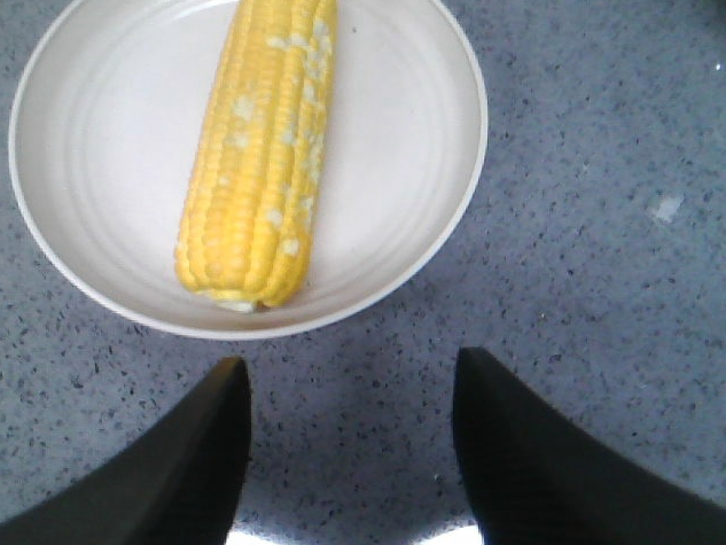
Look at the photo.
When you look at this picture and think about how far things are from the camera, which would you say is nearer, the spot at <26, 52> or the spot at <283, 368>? The spot at <283, 368>
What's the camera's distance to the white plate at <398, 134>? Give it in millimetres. 249 mm
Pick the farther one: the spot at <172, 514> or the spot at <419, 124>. The spot at <419, 124>
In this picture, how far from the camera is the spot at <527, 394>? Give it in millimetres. 99 mm
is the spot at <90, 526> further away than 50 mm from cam Yep
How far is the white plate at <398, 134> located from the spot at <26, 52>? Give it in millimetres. 182 mm
